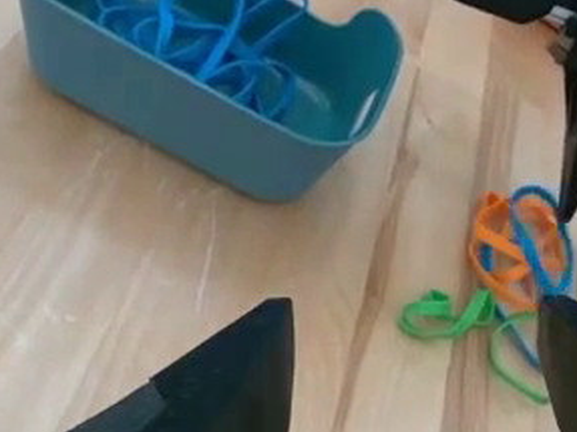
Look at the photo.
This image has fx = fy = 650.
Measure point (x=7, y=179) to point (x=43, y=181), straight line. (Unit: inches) About 0.5 in apart.
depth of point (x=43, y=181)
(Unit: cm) It's about 26.9 cm away.
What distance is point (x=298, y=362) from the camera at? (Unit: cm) About 26.5 cm.
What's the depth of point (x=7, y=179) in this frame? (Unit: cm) Depth: 26.5 cm.
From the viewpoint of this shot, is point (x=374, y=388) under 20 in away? Yes.
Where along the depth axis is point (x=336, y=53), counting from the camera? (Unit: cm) 32.8 cm, roughly.
